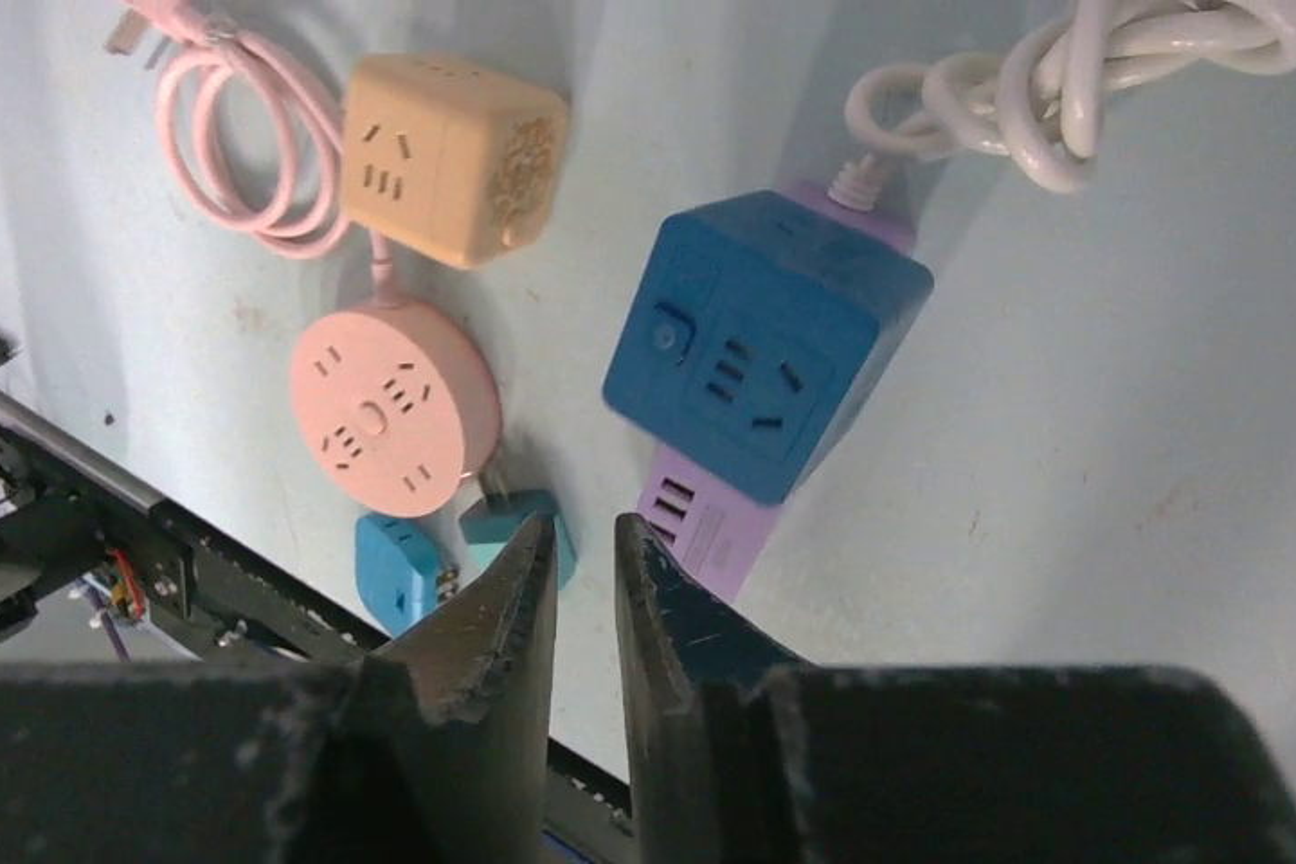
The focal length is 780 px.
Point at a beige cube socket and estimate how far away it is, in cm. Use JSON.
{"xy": [454, 126], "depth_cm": 24.1}
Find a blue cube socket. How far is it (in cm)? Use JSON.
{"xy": [778, 301], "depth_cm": 18.2}
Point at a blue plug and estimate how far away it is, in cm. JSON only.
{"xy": [407, 575], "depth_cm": 38.6}
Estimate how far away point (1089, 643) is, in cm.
27.4
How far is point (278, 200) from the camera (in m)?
0.339
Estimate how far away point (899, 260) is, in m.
0.214
